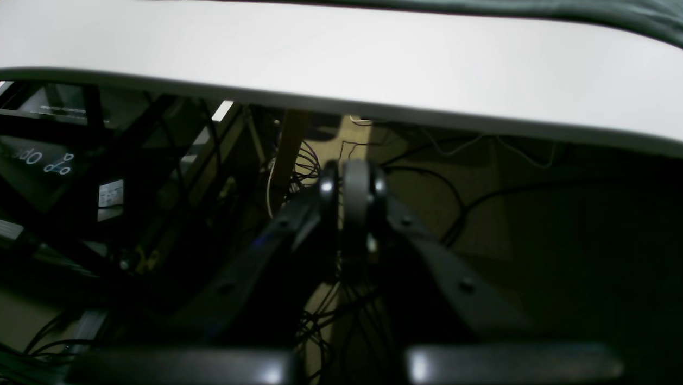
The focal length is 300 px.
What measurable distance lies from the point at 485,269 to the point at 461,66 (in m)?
0.84

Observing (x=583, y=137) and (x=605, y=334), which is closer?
(x=583, y=137)

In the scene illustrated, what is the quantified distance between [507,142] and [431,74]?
1.17m

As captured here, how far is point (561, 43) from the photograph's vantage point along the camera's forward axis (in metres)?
0.13

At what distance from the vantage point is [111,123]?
0.69m

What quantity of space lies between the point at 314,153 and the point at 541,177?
0.82 meters

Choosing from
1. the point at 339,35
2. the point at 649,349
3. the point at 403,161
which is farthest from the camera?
the point at 403,161

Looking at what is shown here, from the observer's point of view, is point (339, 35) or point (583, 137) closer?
point (583, 137)

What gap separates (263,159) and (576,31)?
945mm

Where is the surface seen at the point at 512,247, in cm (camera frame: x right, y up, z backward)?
(51.3, -16.4, -86.7)

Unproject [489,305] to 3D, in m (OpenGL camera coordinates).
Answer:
(0.030, -0.023, -0.058)

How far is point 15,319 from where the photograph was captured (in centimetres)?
77.5

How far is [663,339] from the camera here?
0.69 m

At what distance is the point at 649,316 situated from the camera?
2.378ft

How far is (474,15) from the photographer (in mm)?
155

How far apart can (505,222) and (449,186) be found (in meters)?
0.21

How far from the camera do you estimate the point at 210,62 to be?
13.3 cm

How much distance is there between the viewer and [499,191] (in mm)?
988

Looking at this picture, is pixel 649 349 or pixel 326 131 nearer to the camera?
pixel 649 349

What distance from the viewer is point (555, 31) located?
138mm

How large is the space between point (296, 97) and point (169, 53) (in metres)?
0.07

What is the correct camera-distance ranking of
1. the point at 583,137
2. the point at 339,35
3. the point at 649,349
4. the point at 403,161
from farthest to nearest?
the point at 403,161 > the point at 649,349 > the point at 339,35 > the point at 583,137

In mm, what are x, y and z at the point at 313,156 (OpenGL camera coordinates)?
(-106, 137, -1129)
